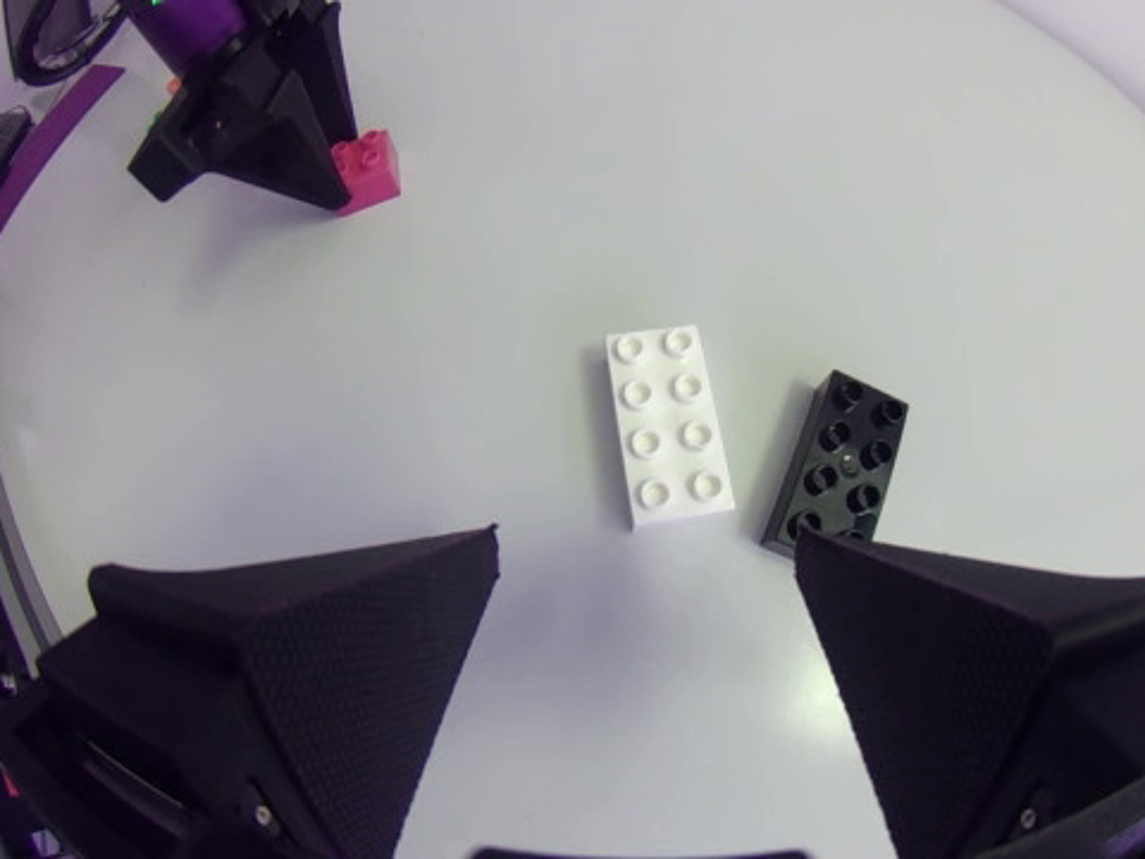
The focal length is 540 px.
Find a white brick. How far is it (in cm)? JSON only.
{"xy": [676, 428], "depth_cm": 16.8}
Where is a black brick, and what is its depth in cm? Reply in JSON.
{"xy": [850, 461], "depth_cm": 16.7}
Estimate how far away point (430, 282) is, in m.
0.203
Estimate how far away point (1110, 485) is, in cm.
19.2
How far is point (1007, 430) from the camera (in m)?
0.198
